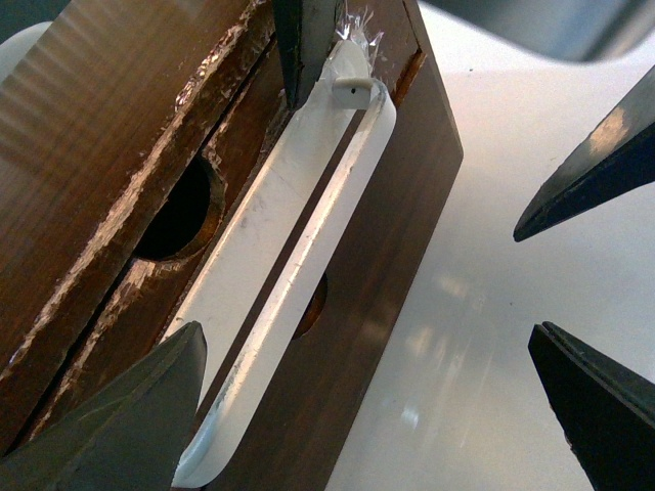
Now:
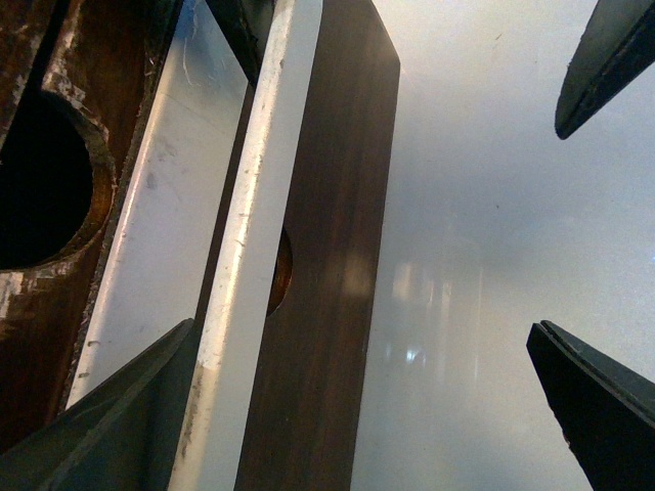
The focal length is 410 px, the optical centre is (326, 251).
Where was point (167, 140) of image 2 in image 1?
[261, 197]
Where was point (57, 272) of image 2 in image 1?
[173, 268]
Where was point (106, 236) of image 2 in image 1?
[206, 252]
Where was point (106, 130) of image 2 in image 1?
[226, 184]
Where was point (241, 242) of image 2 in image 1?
[290, 282]
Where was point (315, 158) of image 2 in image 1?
[364, 225]
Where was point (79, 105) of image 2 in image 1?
[215, 167]
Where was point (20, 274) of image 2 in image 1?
[153, 264]
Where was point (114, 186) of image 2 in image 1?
[220, 221]
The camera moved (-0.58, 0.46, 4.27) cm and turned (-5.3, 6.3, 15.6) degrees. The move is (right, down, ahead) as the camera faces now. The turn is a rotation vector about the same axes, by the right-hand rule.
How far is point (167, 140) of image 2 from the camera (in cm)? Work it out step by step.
Same point in image 1: (261, 197)
Lens distortion: small
Without the rotation = (261, 197) rotated by (5.3, -6.3, -15.6) degrees = (195, 183)
Shift in y = 183 - 140 = 43 px
Pixels from centre = 183 - 251 = -68 px
Depth = (focal length · move down - pixels from centre · move ahead) / shift = (410 · 0.46 - (-68) · 4.27) / 43 = (188.6 - (-290.36)) / 43 = 478.96 / 43 = 11.1 cm
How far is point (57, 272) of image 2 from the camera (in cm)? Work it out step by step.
Same point in image 1: (173, 268)
Lens distortion: small
Without the rotation = (173, 268) rotated by (5.3, -6.3, -15.6) degrees = (126, 279)
Shift in x = 126 - 57 = 69 px
Pixels from centre = 126 - 326 = -200 px
Depth = (focal length · move right - pixels from centre · move ahead) / shift = (410 · (-0.58) - (-200) · 4.27) / 69 = (-237.8 - (-854)) / 69 = 616.2 / 69 = 8.9 cm
